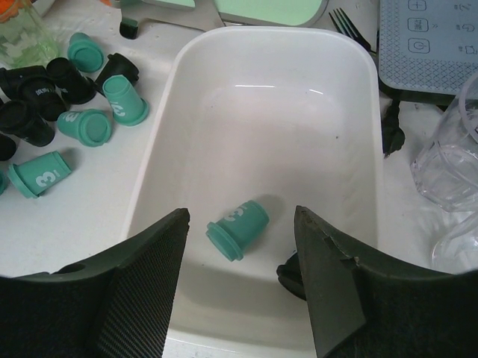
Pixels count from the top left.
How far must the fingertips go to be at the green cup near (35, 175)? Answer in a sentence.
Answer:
The green cup near (35, 175) is 206 millimetres away.
